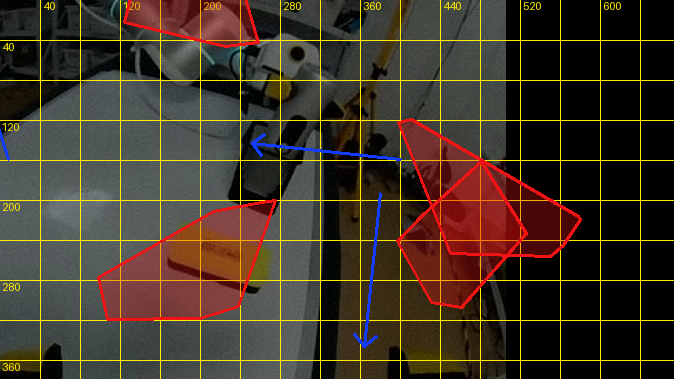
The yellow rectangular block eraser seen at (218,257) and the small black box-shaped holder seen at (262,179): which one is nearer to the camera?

The yellow rectangular block eraser.

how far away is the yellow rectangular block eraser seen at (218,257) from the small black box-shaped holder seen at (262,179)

126 millimetres.

